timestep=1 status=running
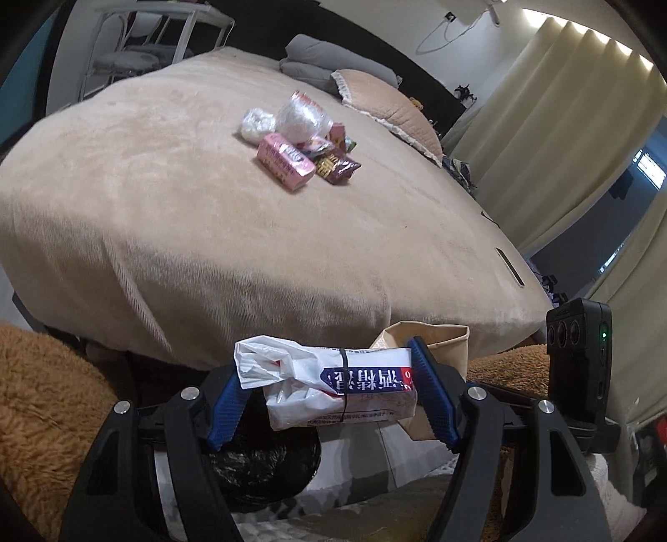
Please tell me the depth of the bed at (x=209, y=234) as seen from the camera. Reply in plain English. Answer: About 16.3 cm.
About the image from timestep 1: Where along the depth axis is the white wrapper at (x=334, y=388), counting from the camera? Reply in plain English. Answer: Around 9.1 cm.
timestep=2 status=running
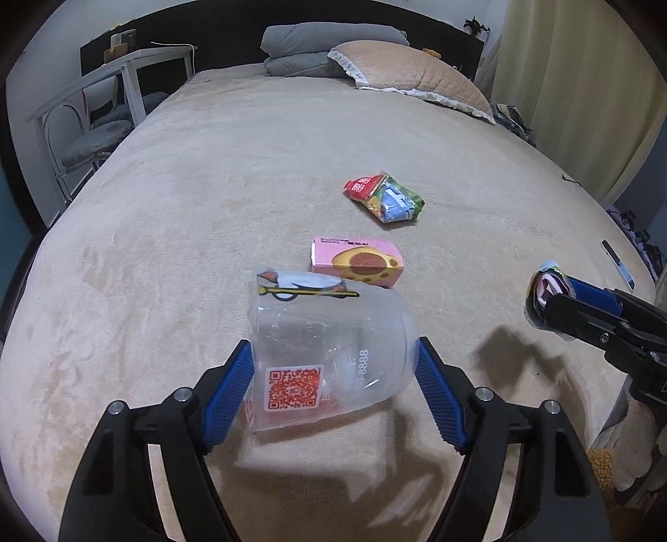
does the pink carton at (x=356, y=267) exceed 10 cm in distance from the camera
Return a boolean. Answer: true
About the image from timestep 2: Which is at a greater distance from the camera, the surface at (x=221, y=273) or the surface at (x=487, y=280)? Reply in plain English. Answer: Farther: the surface at (x=487, y=280)
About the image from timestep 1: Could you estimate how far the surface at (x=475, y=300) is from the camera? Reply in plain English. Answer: 36.7 cm from the camera.
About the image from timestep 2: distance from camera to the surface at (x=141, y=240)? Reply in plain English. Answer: Maybe 17.5 cm.
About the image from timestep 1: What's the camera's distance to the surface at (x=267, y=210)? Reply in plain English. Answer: I'd estimate 21.0 cm.
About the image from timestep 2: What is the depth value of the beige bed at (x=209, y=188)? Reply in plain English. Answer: That's 22.4 cm.
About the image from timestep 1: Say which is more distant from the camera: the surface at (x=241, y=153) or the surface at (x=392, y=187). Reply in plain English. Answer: The surface at (x=392, y=187) lies farther out.
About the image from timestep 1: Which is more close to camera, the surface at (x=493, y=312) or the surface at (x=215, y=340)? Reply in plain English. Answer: The closer one is the surface at (x=215, y=340).
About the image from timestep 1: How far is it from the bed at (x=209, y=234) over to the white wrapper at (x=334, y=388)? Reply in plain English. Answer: Looks like 13.5 cm.
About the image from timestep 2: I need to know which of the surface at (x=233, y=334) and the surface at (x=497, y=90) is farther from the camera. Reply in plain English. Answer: Looks like the surface at (x=497, y=90).
